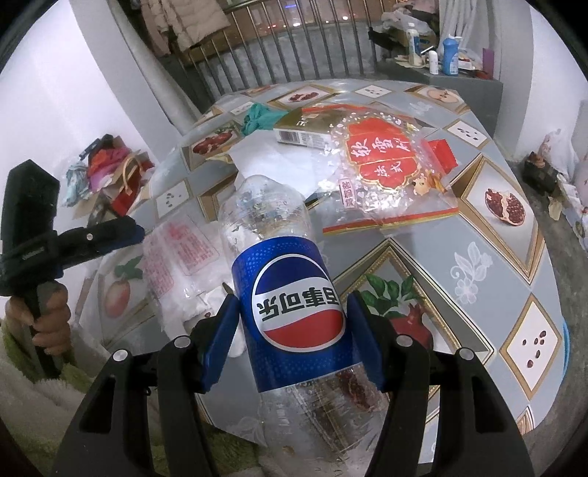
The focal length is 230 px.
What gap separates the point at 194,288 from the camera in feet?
0.57

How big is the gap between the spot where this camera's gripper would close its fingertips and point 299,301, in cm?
3.0

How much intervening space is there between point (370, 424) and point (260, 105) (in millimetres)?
384

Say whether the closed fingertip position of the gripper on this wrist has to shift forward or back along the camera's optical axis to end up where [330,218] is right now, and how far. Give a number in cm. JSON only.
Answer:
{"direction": "forward", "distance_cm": 7.4}

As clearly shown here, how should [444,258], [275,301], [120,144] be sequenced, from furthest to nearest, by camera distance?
[120,144] > [444,258] > [275,301]

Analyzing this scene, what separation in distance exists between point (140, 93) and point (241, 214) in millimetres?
1417

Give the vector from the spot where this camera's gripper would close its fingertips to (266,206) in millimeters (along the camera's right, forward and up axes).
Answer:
(-17, 11, 59)

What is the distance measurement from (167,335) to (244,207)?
0.15 meters

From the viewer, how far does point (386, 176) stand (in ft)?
0.56

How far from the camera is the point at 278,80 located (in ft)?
6.17

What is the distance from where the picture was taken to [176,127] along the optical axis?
122.9 cm

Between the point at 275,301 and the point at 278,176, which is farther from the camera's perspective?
the point at 278,176

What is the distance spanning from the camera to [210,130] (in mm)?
419

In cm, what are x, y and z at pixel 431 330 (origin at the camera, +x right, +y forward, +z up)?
(10.0, 12.9, -6.3)

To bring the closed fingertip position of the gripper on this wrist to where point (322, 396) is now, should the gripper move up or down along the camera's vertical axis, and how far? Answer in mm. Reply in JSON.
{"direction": "down", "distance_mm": 67}

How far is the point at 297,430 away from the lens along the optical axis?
11.5 centimetres

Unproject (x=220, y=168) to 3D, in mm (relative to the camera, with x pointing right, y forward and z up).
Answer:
(-106, 312, 110)

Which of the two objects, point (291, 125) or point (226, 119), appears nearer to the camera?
point (291, 125)

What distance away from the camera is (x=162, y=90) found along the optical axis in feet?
3.30

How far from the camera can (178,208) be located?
28.4 centimetres

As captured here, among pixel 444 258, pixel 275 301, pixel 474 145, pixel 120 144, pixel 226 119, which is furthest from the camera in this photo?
pixel 120 144

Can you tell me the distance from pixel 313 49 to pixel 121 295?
235.4 centimetres

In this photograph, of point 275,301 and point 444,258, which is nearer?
point 275,301

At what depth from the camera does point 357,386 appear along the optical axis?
123mm

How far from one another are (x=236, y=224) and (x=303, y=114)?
0.506ft

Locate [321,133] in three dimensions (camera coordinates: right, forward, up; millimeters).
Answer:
(28, 194, 103)

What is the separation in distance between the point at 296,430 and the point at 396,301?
119mm
